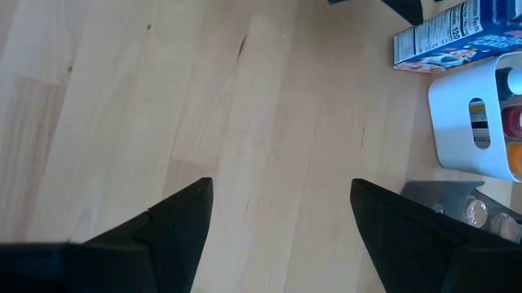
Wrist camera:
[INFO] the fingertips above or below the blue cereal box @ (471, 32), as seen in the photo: below
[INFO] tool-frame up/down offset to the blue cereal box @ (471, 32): up 0.067 meters
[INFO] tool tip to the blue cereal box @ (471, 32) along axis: 0.156 meters
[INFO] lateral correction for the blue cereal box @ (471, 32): right
